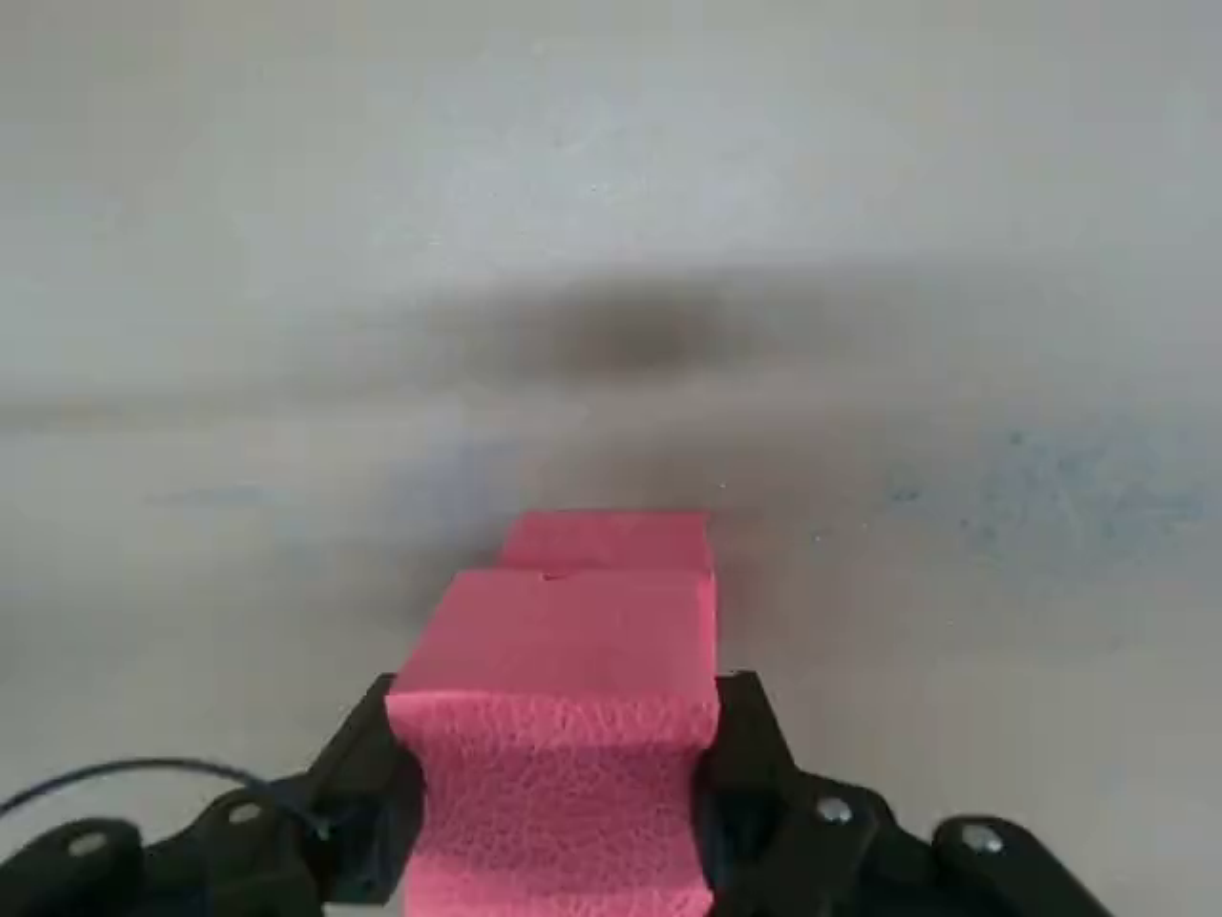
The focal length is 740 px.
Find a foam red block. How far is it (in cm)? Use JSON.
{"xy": [554, 702], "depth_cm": 11.6}
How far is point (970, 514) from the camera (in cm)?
25.2
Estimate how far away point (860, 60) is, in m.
0.216
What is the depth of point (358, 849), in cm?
10.3
